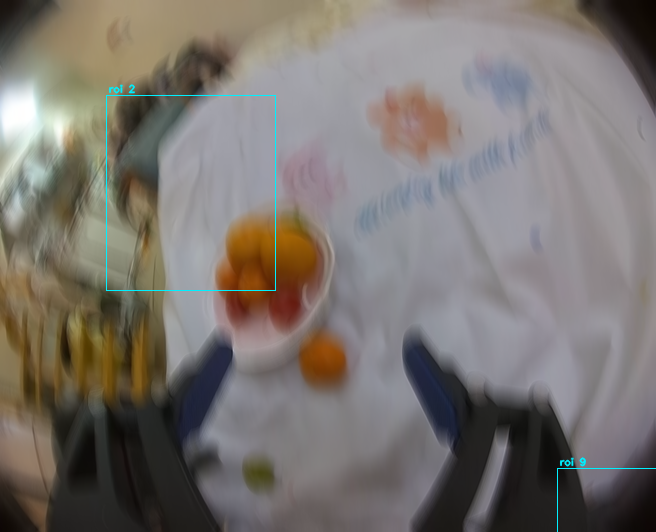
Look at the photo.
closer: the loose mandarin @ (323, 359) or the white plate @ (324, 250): The loose mandarin
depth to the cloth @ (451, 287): 192 mm
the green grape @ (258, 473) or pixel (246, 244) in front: The green grape @ (258, 473)
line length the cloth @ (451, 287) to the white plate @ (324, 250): 134 mm
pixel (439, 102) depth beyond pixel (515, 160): 68 mm
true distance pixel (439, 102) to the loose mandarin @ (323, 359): 331 mm
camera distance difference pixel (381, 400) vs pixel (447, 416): 119 mm
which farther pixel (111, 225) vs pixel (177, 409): Pixel (111, 225)
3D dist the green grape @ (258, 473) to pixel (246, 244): 258 mm
